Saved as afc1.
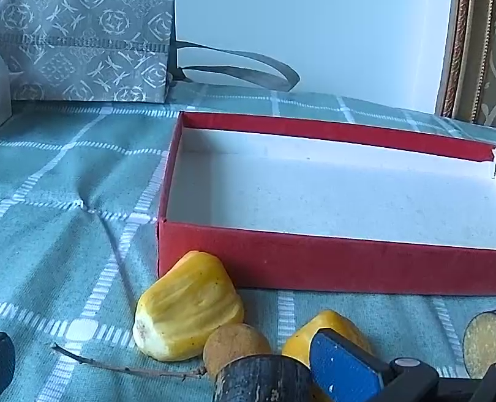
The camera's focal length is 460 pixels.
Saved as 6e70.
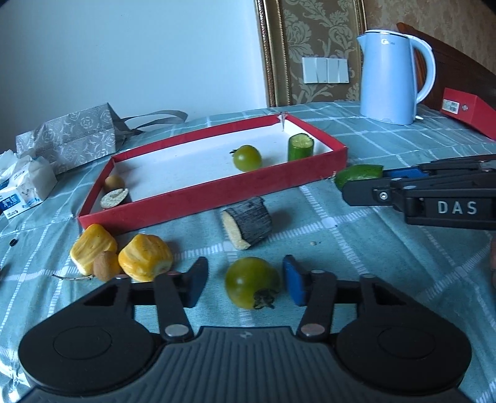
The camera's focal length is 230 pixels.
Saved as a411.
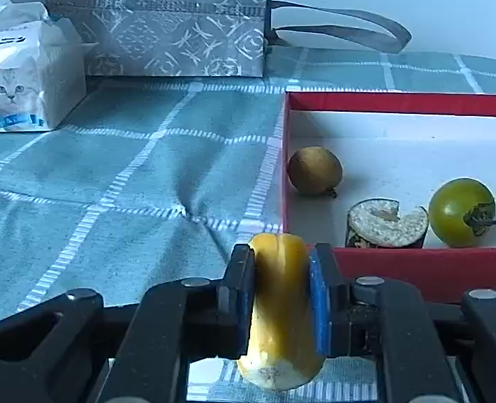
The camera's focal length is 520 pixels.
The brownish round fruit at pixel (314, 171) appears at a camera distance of 29 centimetres.
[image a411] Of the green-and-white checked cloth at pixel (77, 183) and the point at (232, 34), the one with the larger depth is the point at (232, 34).
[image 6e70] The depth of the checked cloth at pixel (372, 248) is 17 centimetres.
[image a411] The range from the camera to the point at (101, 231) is 27 centimetres.
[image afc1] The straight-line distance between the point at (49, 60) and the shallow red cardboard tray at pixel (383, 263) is 40 centimetres.
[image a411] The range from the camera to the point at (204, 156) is 35 centimetres.
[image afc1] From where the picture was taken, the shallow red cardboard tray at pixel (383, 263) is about 22 centimetres away.
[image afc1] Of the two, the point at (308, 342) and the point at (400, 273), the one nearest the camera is the point at (308, 342).
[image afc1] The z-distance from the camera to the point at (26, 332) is 18 centimetres.
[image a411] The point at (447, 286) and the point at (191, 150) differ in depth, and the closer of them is the point at (447, 286).
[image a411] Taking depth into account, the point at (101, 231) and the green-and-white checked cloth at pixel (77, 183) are 6 centimetres apart.
